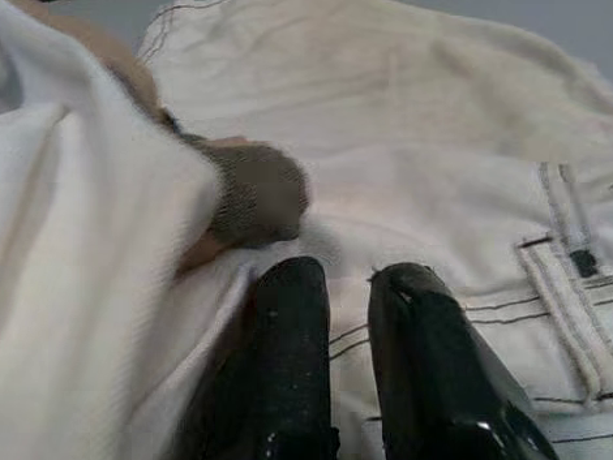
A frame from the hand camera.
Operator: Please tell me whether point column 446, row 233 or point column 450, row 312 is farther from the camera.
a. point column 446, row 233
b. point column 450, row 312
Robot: a. point column 446, row 233
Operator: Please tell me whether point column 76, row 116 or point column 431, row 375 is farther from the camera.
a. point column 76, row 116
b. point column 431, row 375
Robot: a. point column 76, row 116
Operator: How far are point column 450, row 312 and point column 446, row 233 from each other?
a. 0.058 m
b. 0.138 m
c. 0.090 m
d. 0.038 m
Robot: c. 0.090 m
